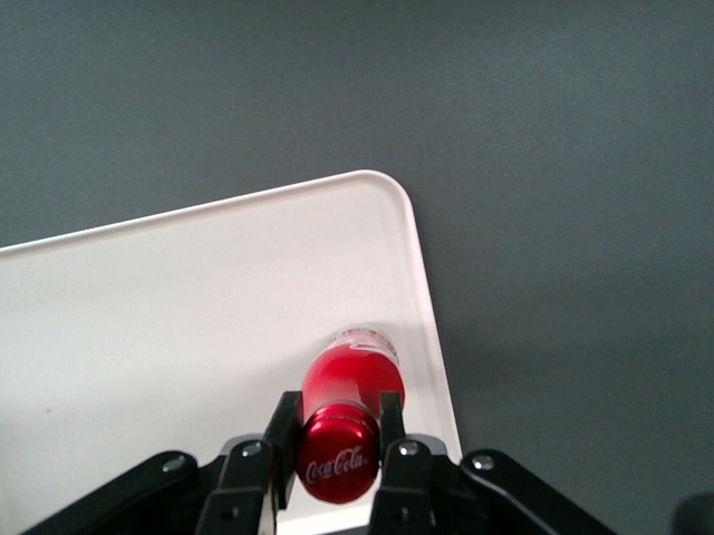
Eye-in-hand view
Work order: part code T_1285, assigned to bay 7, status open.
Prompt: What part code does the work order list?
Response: The work order lists part code T_1285.

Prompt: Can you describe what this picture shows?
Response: A black two-fingered gripper has a red Coca-Cola bottle between its fingers, with a white tray on a dark grey surface behind it.

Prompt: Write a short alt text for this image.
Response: Gripper holding a Coca-Cola bottle over a white tray

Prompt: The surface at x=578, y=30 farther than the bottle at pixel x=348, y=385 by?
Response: Subtracting the depth of the bottle at pixel x=348, y=385 from that of the surface at x=578, y=30 gives 5.3 inches.

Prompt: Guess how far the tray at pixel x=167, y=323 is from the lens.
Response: In this image, the depth of the tray at pixel x=167, y=323 is roughly 12.6 inches.

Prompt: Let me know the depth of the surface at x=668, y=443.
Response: Along the camera's viewing axis, the surface at x=668, y=443 is 12.7 inches out.

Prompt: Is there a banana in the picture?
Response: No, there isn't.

